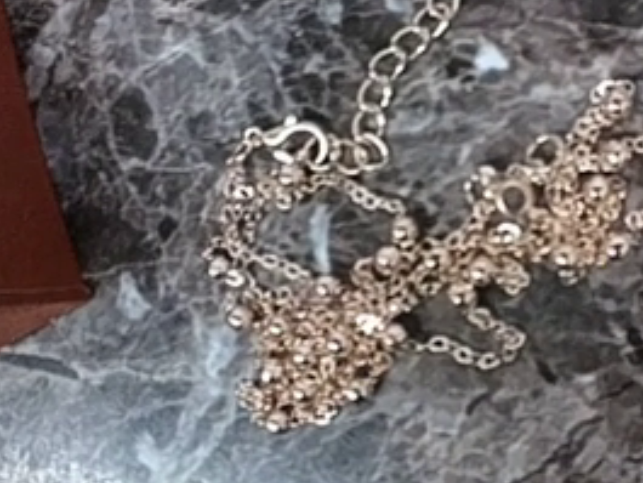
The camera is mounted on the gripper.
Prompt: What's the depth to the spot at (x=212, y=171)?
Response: 11.4 centimeters.

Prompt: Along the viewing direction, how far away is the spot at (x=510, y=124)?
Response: Its depth is about 9.8 centimeters.

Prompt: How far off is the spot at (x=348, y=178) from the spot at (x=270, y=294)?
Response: It's about 1.8 centimeters.

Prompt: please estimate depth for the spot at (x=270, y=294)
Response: The spot at (x=270, y=294) sits about 10.9 centimeters away.

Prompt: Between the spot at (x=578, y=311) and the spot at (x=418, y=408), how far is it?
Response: About 2.3 centimeters, straight-line.

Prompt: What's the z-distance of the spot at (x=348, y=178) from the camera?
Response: That's 10.6 centimeters.

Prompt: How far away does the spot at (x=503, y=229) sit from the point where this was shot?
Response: It's 9.7 centimeters away.

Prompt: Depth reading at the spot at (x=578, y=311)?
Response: Somewhere near 9.5 centimeters.

